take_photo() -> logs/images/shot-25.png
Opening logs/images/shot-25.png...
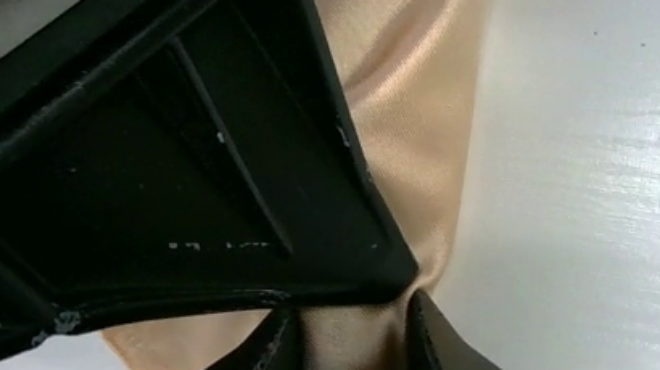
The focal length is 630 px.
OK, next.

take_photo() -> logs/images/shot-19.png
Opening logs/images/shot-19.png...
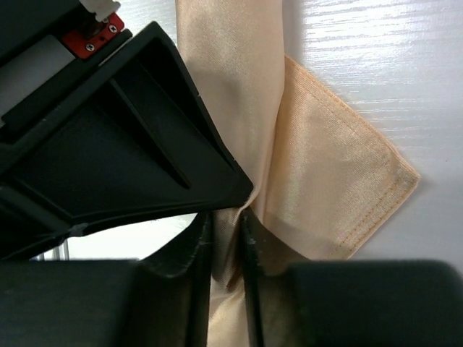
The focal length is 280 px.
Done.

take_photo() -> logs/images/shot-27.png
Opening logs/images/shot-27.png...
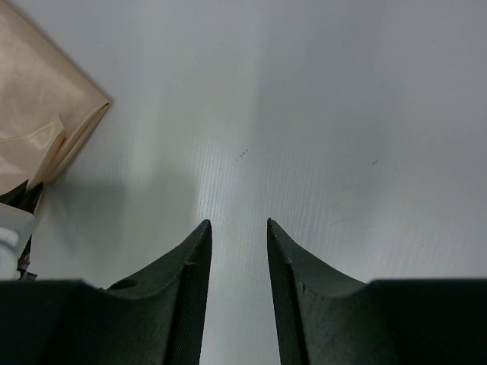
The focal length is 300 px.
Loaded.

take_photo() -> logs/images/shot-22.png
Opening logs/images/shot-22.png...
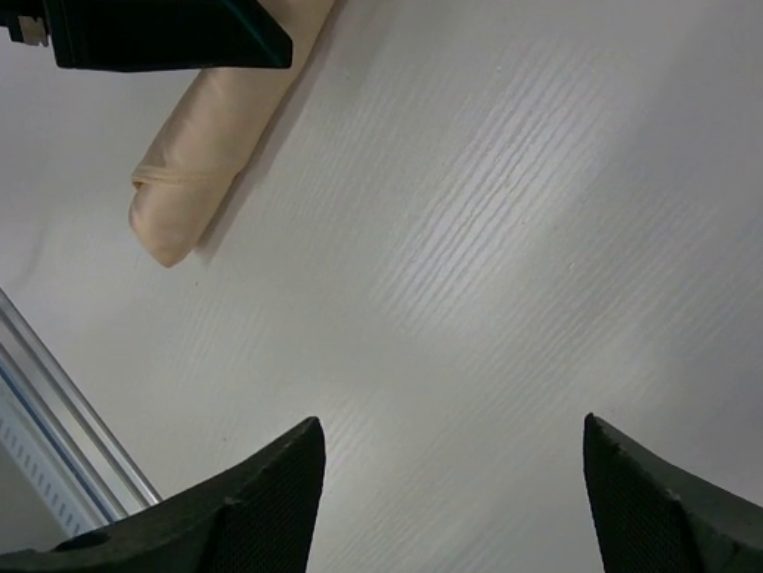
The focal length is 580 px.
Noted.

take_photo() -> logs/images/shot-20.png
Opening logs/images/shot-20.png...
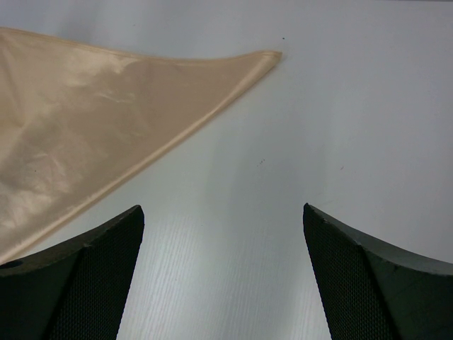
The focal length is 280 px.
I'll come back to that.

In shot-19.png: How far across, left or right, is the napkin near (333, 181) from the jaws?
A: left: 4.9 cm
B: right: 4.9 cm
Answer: B
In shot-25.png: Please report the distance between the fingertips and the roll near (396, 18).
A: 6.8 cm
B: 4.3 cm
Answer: A
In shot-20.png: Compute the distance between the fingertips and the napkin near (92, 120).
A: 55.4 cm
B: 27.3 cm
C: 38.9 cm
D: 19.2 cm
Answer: C
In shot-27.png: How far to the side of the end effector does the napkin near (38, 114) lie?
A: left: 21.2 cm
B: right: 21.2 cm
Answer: A
